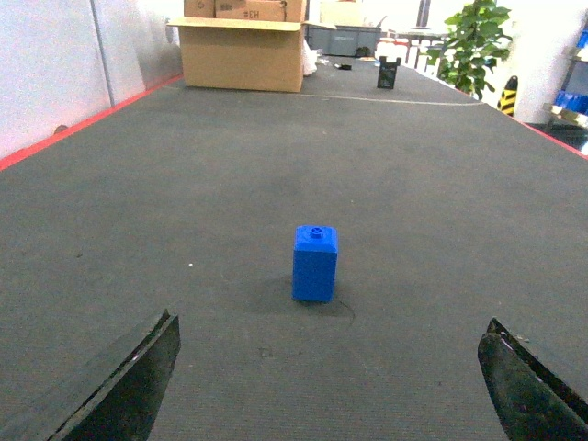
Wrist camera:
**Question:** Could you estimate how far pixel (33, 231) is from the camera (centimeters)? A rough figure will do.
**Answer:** In this image, the depth of pixel (33, 231) is roughly 51 centimeters.

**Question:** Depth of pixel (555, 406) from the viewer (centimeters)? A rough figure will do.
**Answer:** From the lens, pixel (555, 406) is about 8 centimeters away.

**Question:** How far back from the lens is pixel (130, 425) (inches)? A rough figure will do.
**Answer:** Seen from the camera, pixel (130, 425) lies at a depth of 3 inches.

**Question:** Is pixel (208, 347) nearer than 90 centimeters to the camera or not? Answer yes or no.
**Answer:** yes

